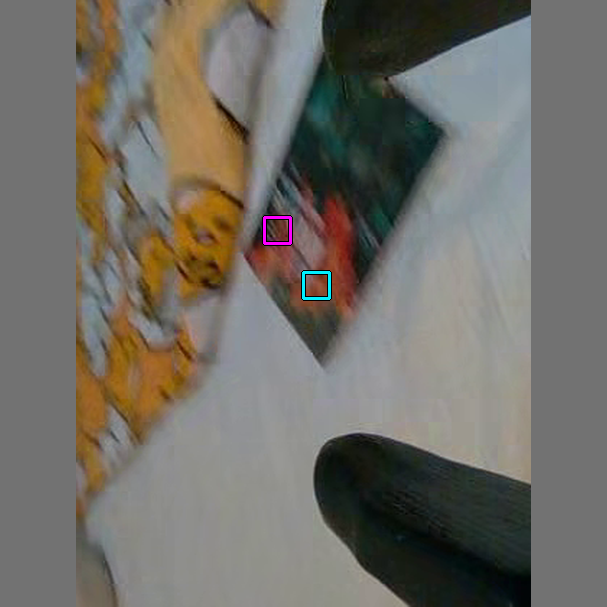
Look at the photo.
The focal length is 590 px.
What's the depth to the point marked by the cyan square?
44.4 centimetres.
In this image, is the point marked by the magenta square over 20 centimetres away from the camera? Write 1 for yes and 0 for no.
1
